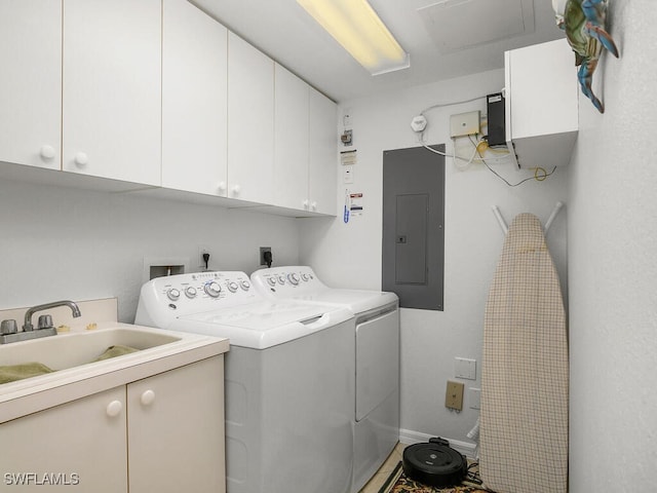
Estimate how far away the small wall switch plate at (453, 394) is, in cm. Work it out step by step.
Opposite edges: (455, 380), (453, 411)
Actual span ≈ 19.2 cm
Apparent span = √((455 - 453)² + (411 - 380)²) = 31 px
Focal length ≈ 370 px
Distance = focal length · actual span / apparent span = 370 · 19.2 / 31 = 229.2 cm
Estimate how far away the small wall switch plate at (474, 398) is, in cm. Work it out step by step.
Opposite edges: (474, 387), (473, 409)
Actual span ≈ 13.6 cm
Apparent span = √((474 - 473)² + (409 - 387)²) = 22 px
Distance = focal length · actual span / apparent span = 370 · 13.6 / 22 = 228.7 cm
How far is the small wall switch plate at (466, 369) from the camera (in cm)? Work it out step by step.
Opposite edges: (465, 358), (465, 379)
Actual span ≈ 13.5 cm
Apparent span = 379 - 358 = 21 px
Distance = focal length · actual span / apparent span = 370 · 13.5 / 21 = 237.9 cm
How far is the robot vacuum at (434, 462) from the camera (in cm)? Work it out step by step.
Opposite edges: (402, 462), (467, 462)
Actual span ≈ 35.5 cm
Apparent span = 467 - 402 = 65 px
Distance = focal length · actual span / apparent span = 370 · 35.5 / 65 = 202.1 cm
